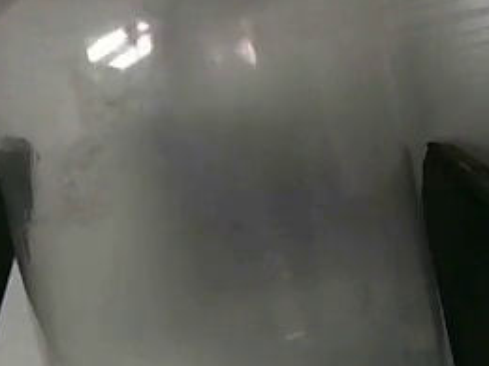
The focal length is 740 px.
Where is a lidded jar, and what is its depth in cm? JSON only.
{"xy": [207, 145], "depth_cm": 11.2}
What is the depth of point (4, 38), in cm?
11.8
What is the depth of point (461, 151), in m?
0.138
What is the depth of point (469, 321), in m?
0.118
